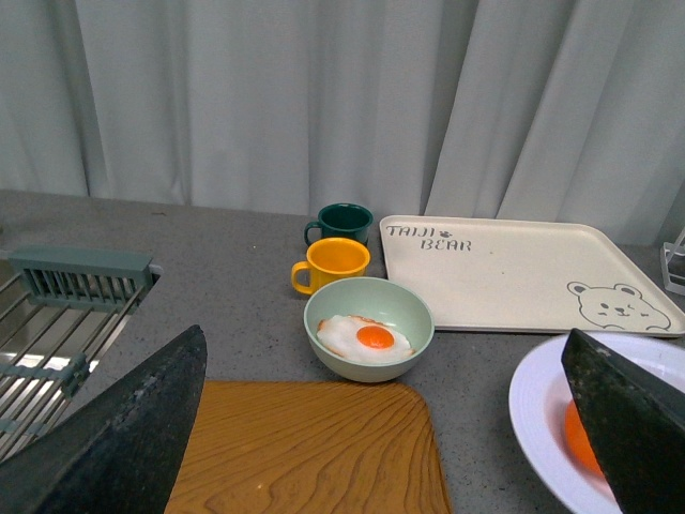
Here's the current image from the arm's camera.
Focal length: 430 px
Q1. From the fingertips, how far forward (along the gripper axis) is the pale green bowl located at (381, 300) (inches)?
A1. I'd say 12.8 inches.

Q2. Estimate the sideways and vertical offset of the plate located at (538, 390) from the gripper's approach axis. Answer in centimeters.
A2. In the tool frame, pointing the fingers straight at the plate located at (538, 390) calls for a shift of 17.8 centimeters to the right and 24.0 centimeters down.

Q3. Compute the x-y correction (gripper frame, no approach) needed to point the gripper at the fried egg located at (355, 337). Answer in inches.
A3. Shift 0.2 inches to the right and 9.0 inches down.

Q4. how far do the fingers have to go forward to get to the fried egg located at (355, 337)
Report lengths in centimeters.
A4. Close to 27.4 centimeters.

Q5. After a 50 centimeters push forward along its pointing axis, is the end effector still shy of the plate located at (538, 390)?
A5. no

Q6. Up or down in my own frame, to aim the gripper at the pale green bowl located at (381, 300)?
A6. It's down in the gripper's frame.

